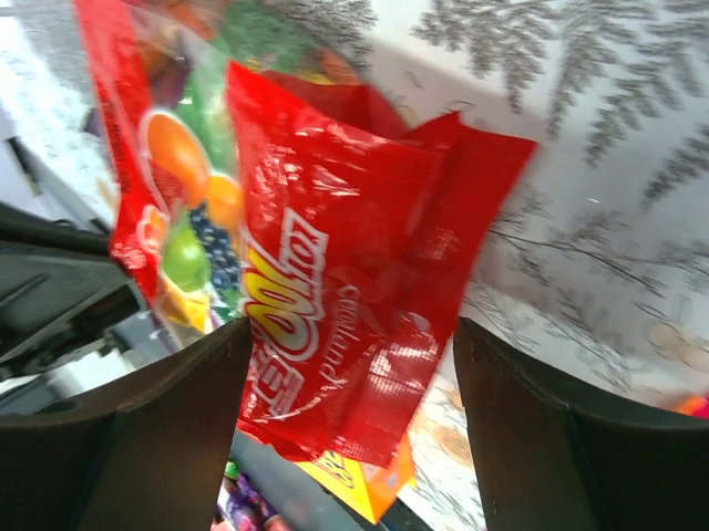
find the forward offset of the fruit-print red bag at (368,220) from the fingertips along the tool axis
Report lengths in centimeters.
0.8
